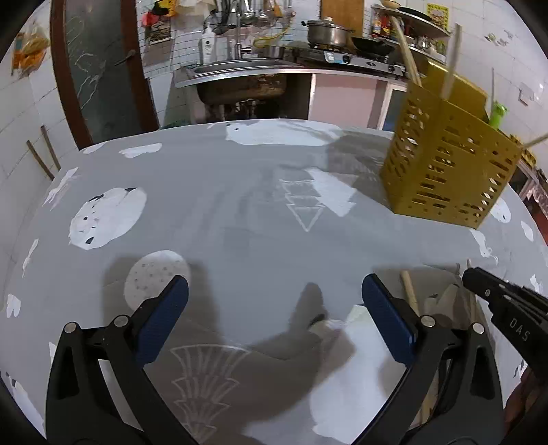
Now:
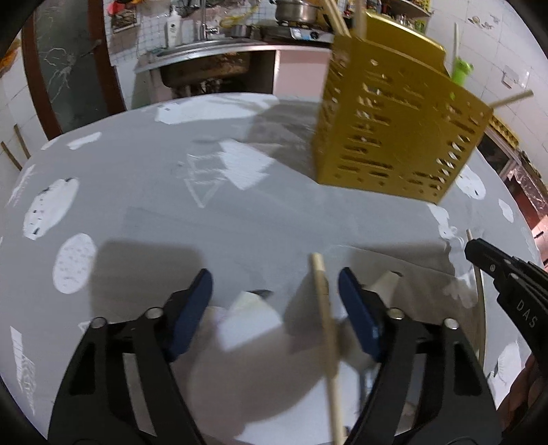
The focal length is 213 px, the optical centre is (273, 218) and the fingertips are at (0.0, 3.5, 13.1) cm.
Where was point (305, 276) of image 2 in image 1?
[399, 290]
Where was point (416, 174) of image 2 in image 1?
[465, 205]
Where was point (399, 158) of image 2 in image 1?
[455, 192]
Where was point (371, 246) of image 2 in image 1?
[439, 265]
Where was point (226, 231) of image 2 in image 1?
[334, 253]
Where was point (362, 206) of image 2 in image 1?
[427, 233]
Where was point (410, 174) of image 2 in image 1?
[461, 205]
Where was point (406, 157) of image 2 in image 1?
[460, 192]
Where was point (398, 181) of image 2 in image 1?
[451, 211]
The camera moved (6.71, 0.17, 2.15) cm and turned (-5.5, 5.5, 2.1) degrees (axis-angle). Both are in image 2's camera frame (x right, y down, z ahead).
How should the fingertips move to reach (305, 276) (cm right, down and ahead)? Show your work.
Match in image 1: (399, 290)
Lens distortion: too large to triangulate
Estimated depth ~ 13.5 cm
Right of the camera = (x - centre x) * depth / focal length = (305 - 273) * 13.5 / 213 = 2.0 cm
Down from the camera = (y - centre y) * depth / focal length = (276 - 218) * 13.5 / 213 = 3.7 cm
Offset = (right, down, depth) - fingertips = (2.0, 3.7, 13.5) - (0.0, 3.5, 13.1) = (2.0, 0.2, 0.4) cm
Would closing now pinch that exact spot? maybe
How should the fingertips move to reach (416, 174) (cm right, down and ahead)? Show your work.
Match in image 1: (465, 205)
Lens distortion: too large to triangulate
Estimated depth ~ 16.4 cm
Right of the camera ~ 13.4 cm
Down from the camera ~ -4.1 cm
Offset = (right, down, depth) - fingertips = (13.4, -4.1, 16.4) - (0.0, 3.5, 13.1) = (13.4, -7.6, 3.3) cm
Would closing now pinch that exact spot? no
